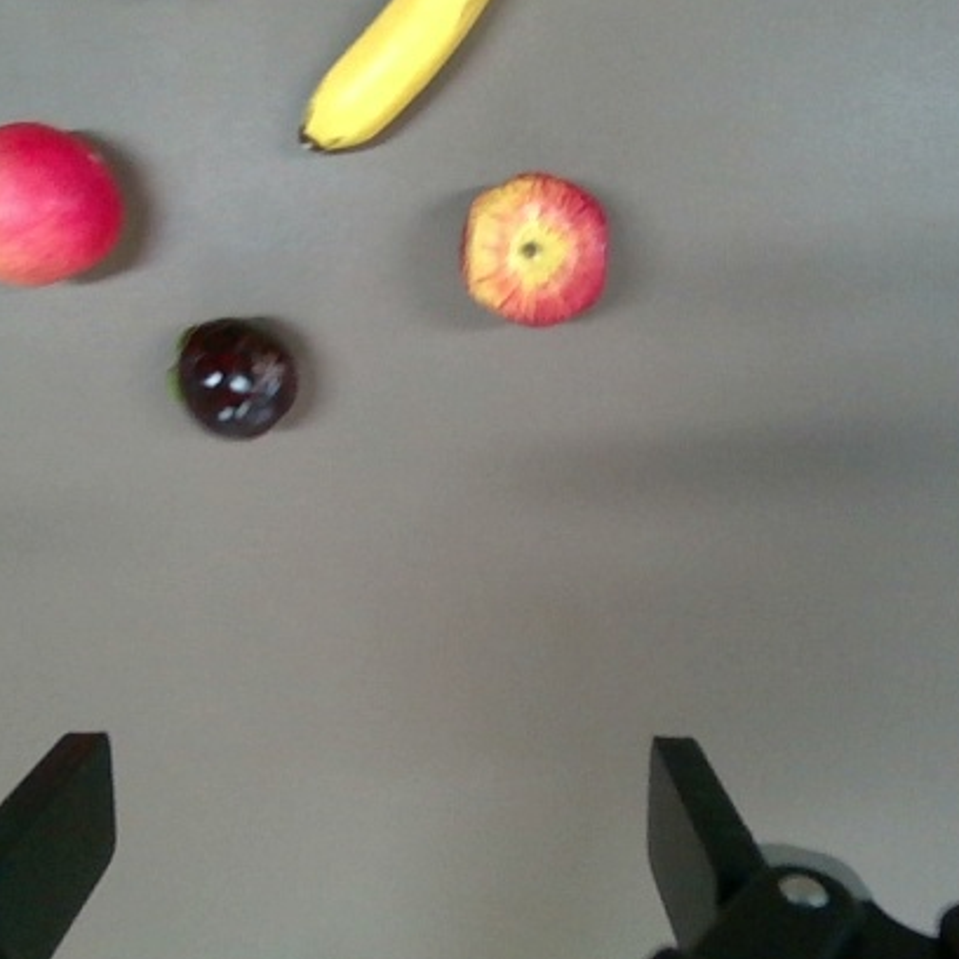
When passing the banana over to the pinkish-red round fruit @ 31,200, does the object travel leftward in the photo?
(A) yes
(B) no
A
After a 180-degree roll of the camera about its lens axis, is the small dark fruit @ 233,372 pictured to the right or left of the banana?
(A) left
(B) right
B
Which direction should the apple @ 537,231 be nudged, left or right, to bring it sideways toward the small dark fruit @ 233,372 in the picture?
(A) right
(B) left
B
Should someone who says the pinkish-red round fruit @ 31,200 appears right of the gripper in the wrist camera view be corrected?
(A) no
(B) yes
B
